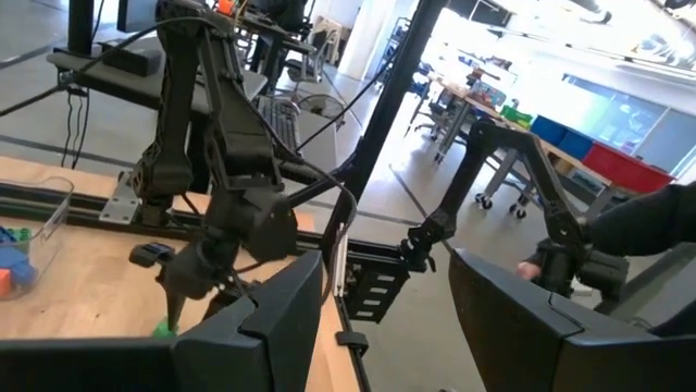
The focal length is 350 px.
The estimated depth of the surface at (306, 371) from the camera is 8.6 centimetres.
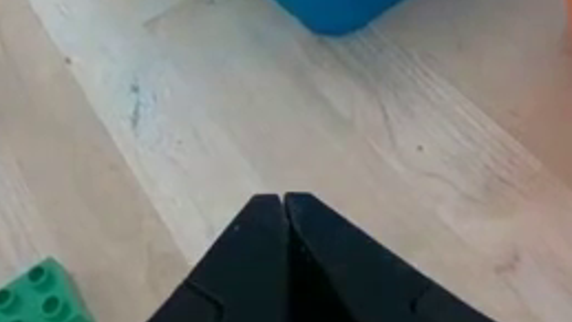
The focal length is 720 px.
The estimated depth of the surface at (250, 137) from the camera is 32.9 centimetres.
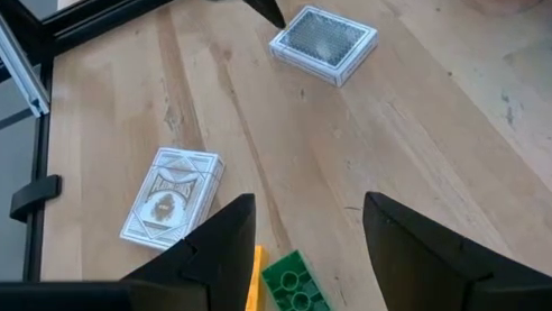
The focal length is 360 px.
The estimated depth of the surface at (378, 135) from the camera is 31.3 centimetres.
